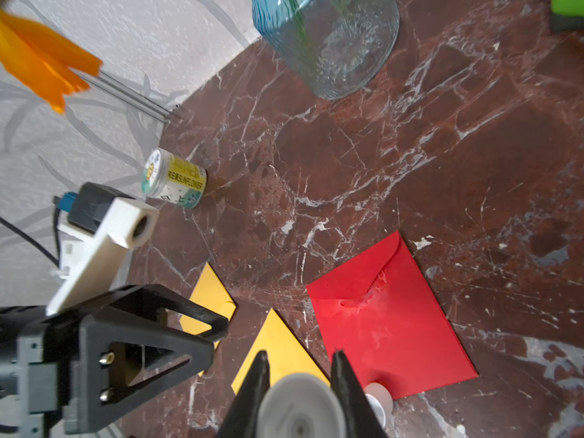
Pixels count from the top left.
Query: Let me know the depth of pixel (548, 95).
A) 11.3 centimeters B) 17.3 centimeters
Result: B
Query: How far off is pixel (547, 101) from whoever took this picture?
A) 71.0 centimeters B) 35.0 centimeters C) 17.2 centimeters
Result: C
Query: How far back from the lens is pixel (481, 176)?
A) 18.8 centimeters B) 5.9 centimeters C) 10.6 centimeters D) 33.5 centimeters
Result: A
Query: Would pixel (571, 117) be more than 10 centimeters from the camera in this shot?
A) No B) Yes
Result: B
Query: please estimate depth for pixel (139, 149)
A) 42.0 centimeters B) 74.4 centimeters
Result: B
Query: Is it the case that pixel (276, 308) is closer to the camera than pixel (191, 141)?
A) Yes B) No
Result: A
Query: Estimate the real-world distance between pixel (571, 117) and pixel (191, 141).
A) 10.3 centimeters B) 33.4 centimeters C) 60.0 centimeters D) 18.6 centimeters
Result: C
